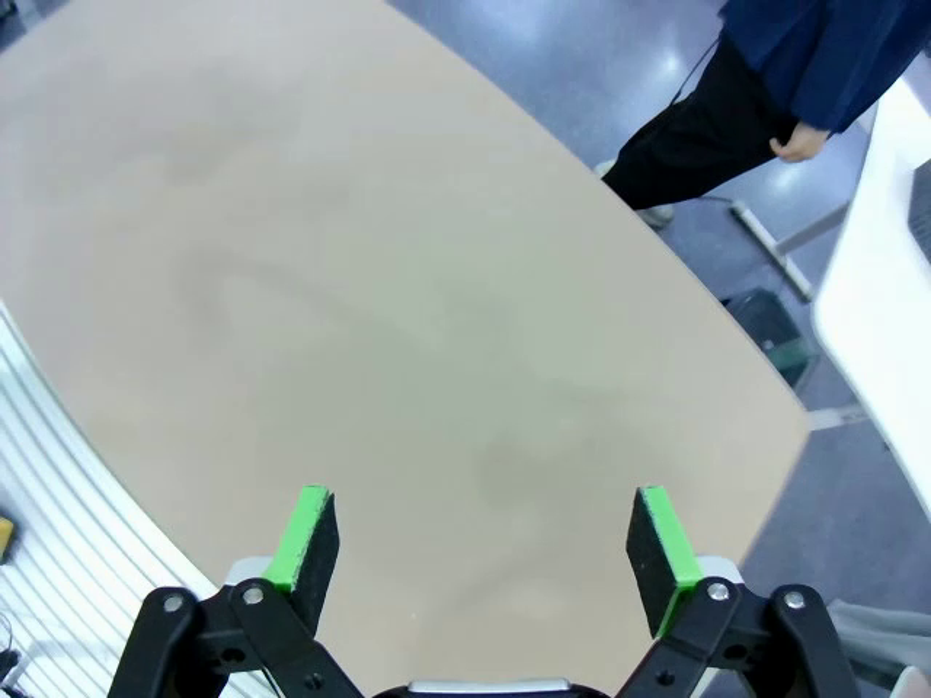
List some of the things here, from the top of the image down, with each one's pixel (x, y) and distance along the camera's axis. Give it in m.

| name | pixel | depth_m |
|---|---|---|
| black trash bin | [758, 311] | 1.205 |
| white table | [872, 316] | 0.703 |

